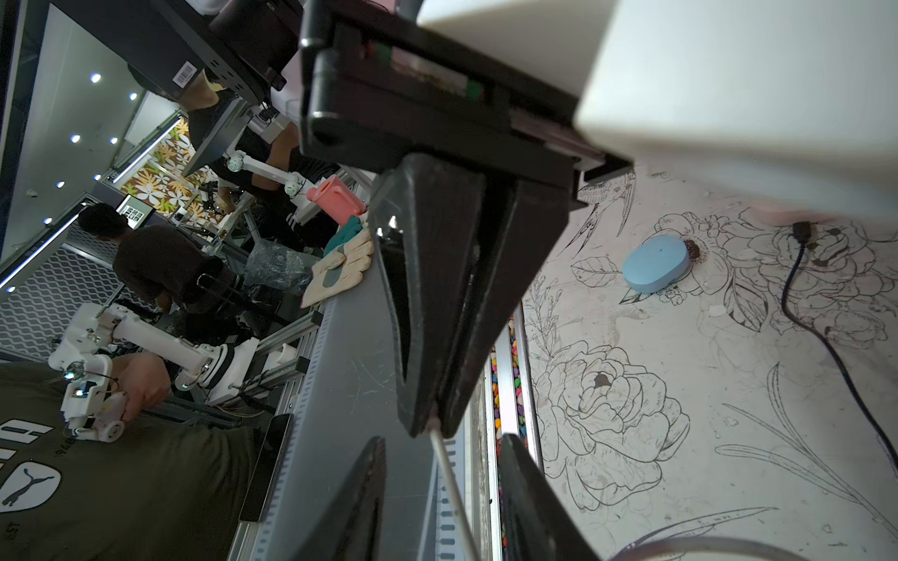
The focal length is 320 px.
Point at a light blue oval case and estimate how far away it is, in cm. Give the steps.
Location: (656, 262)
Edges: (644, 242), (669, 284)
Size in the image = √((669 - 644)² + (284 - 242)²) = 49 px
Physical size ≈ 4.6 cm
Distance from the camera = focal length · physical size / size in the image = 320 · 4.6 / 49 = 30.0 cm
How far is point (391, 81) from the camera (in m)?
0.07
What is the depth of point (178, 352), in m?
0.81
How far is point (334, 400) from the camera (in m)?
0.57
